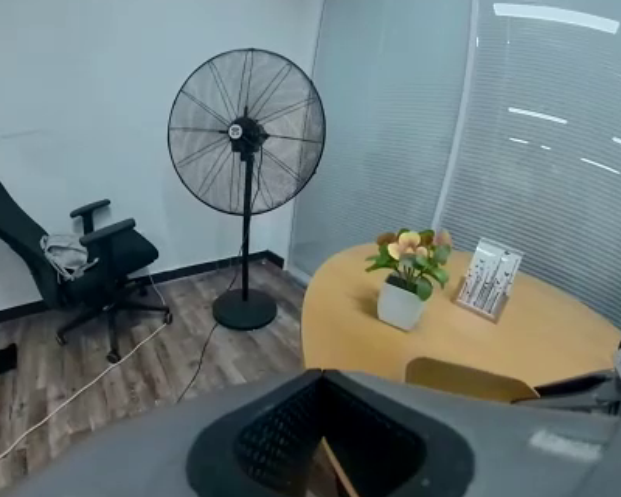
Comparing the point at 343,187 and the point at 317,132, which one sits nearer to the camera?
the point at 317,132

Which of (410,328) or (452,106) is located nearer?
(410,328)

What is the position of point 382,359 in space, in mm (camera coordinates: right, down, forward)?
(91, 141, 272)

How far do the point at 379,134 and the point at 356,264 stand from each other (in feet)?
3.241

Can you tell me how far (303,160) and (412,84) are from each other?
707 mm

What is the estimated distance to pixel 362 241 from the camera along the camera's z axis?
55.98 inches

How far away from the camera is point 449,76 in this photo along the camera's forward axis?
880mm

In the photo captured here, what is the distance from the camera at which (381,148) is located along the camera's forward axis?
1.217 metres

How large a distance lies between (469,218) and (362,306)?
0.923 m

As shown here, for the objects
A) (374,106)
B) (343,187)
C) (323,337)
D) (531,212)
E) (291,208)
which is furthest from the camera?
(291,208)

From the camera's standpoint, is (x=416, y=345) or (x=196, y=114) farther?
(x=196, y=114)

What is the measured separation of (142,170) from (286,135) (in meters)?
0.887

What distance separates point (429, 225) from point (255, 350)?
110.4 centimetres

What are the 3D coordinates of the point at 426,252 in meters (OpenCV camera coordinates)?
(0.160, 0.005, 0.305)

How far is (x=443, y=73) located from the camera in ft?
2.934

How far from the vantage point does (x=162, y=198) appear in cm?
132.4

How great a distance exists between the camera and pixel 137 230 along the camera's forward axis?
1283 millimetres

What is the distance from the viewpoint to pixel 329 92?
4.489 ft

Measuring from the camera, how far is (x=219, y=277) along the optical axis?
1.720m

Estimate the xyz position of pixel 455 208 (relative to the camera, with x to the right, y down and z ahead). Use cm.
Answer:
(69.8, -19.6, 101.4)

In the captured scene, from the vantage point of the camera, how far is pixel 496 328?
13.94 inches

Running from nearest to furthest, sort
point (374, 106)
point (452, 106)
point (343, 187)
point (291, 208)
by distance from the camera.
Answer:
point (452, 106)
point (374, 106)
point (343, 187)
point (291, 208)

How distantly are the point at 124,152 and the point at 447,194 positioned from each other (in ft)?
5.684
